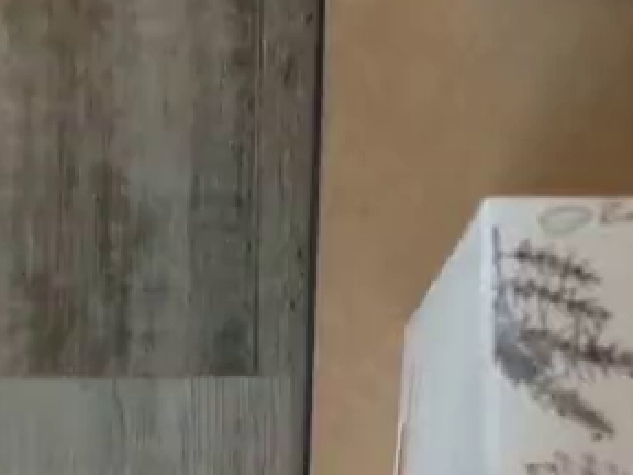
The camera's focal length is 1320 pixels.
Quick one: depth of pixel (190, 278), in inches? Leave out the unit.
15.6
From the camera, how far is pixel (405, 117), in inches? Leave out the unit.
13.0
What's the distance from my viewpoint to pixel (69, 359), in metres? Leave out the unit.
0.392
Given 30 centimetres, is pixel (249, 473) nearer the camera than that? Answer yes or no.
no
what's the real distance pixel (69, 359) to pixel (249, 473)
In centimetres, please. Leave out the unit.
6.2
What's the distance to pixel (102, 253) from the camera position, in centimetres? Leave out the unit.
39.7
